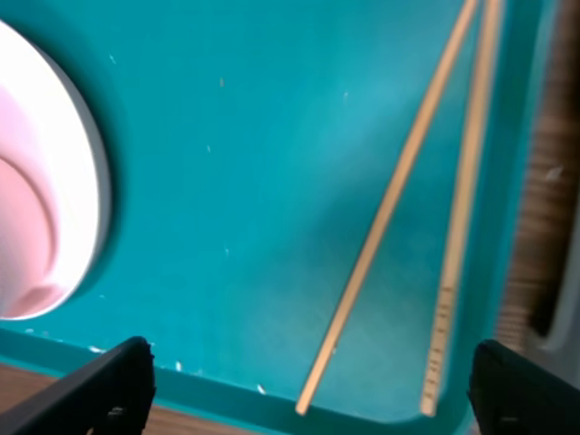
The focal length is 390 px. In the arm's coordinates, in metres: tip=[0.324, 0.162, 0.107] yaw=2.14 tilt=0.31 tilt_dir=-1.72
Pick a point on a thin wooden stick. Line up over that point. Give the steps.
Thin wooden stick: at (444, 68)
Where the gripper would land: (362, 236)
Gap right in the picture ≈ 0.034 m
Gap up in the picture ≈ 0.081 m
Picture right, in the arm's axes = (cos(yaw), sin(yaw)) = (cos(2.14), sin(2.14)) = (-0.539, 0.842)
Picture up, in the arm's axes = (-sin(yaw), cos(yaw)) = (-0.842, -0.539)
Move = gap right × picture right + gap up × picture up = 0.034 × (-0.539, 0.842) + 0.081 × (-0.842, -0.539) = (-0.087, -0.015) m
New position = tip + move = (0.324, 0.162) + (-0.087, -0.015) = (0.237, 0.147) m
Length of the move = √((-0.087)² + (-0.015)²) = 0.088 m
Lined up before the move (within 0.02 m)? 0.088 ≥ 0.02, so no
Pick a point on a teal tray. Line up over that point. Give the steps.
Teal tray: at (254, 96)
Where the gripper would land: (362, 236)
Gap right in the picture ≈ -0.057 m
Gap up in the picture ≈ 0.070 m
Picture right, in the arm's axes = (cos(yaw), sin(yaw)) = (cos(2.14), sin(2.14)) = (-0.539, 0.842)
Picture up, in the arm's axes = (-sin(yaw), cos(yaw)) = (-0.842, -0.539)
Move = gap right × picture right + gap up × picture up = -0.057 × (-0.539, 0.842) + 0.070 × (-0.842, -0.539) = (-0.028, -0.086) m
New position = tip + move = (0.324, 0.162) + (-0.028, -0.086) = (0.296, 0.076) m
Length of the move = √((-0.028)² + (-0.086)²) = 0.090 m
Lined up before the move (within 0.02 m)? 0.090 ≥ 0.02, so no
